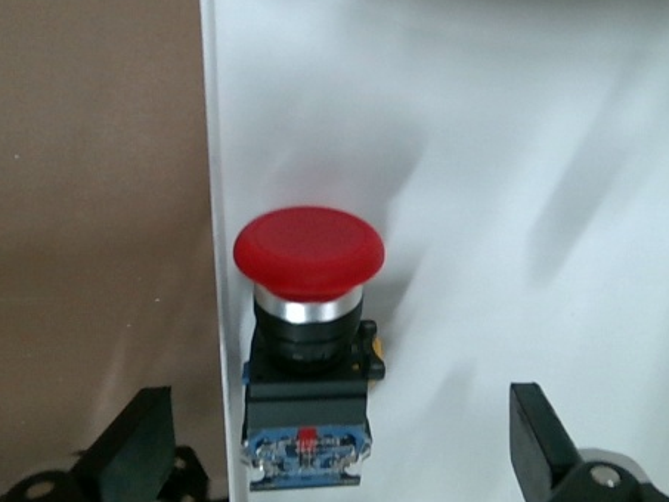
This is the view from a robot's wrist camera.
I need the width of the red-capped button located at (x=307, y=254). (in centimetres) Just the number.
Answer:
4.1
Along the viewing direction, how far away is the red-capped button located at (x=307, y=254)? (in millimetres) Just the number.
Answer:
154
